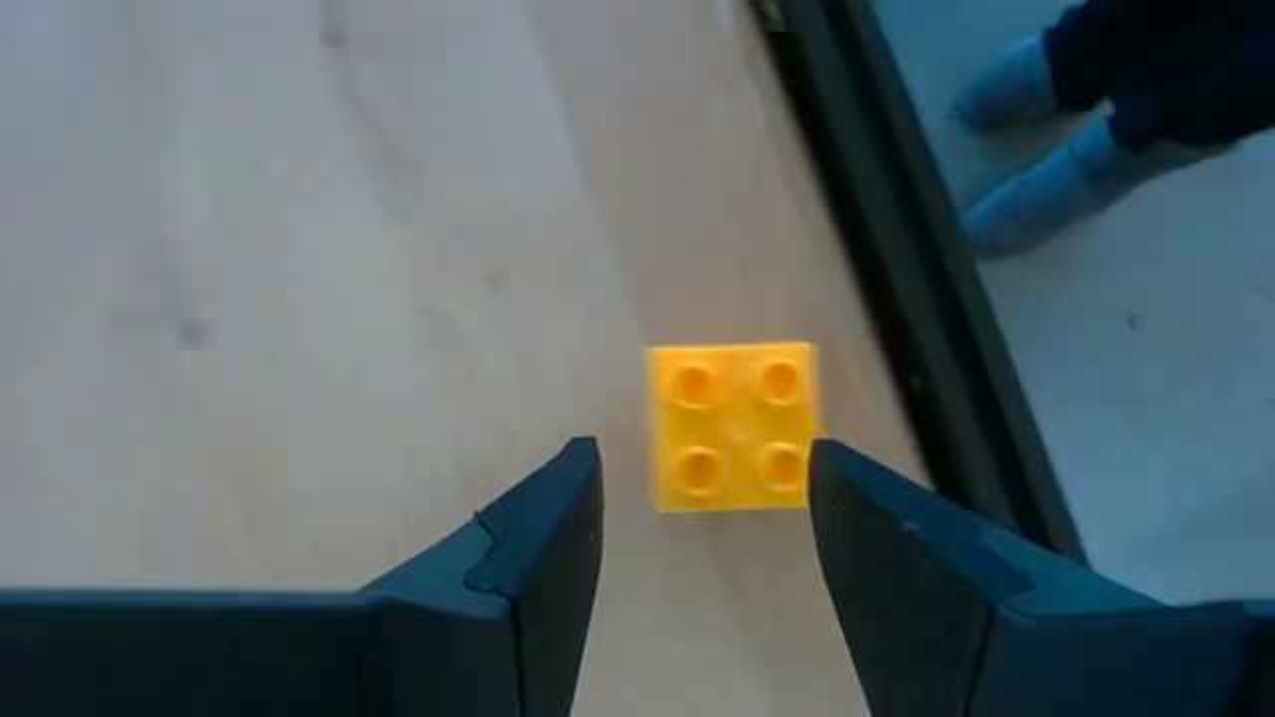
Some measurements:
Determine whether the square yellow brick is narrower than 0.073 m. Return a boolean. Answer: true
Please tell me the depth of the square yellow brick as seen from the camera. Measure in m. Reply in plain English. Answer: In this image, the depth of the square yellow brick is roughly 0.130 m.
